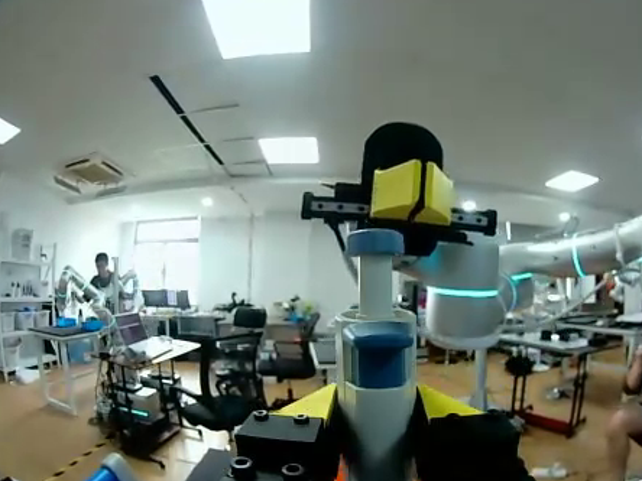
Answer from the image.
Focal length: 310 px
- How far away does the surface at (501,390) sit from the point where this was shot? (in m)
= 2.67
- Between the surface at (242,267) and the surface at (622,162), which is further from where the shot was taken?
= surface at (242,267)
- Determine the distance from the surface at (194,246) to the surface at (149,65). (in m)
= 4.11
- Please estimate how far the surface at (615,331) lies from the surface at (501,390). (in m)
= 1.46
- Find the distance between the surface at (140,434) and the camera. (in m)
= 1.75
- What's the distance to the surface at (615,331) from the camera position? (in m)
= 1.77
